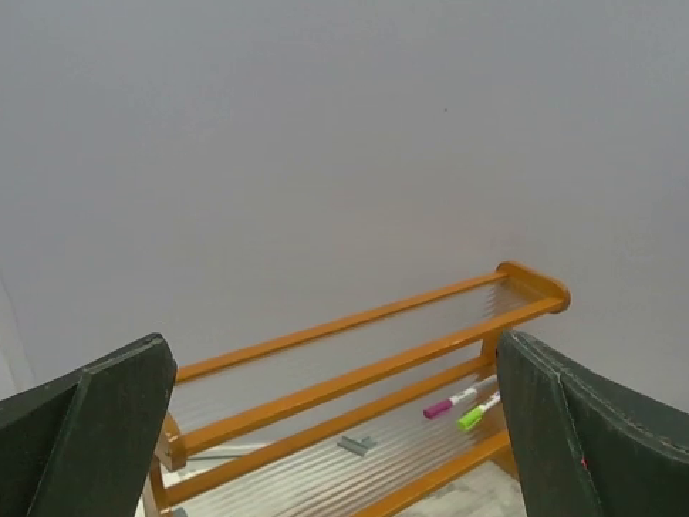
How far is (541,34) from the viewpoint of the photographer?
2.091 feet

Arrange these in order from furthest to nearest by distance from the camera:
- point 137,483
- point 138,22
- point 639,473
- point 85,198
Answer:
1. point 85,198
2. point 138,22
3. point 137,483
4. point 639,473

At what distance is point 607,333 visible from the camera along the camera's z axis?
0.828 m

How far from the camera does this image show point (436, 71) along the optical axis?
25.12 inches

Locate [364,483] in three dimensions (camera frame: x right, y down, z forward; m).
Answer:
(0.021, 0.232, 0.565)

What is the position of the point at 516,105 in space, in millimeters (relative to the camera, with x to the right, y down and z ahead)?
(207, -183, 668)

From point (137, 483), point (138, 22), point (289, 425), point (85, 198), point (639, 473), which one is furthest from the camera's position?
point (289, 425)

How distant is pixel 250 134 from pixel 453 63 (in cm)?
24.5

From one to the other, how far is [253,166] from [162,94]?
12.3 cm

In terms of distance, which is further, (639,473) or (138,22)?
(138,22)

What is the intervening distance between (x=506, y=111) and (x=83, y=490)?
65.5cm

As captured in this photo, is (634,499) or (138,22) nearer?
(634,499)

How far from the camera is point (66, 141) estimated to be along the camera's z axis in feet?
2.015

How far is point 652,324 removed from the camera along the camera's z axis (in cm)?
83.5

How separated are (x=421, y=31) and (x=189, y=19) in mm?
247

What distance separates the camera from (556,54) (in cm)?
64.9

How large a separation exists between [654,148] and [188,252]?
611mm

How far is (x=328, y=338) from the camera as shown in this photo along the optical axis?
57.3 cm

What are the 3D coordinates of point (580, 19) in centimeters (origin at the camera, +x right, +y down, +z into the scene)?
(27.1, -27.5, 63.6)

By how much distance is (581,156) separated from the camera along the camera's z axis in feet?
2.315

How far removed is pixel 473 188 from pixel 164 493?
0.488 metres

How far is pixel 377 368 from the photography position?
1.679ft

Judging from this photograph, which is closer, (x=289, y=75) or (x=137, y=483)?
(x=137, y=483)
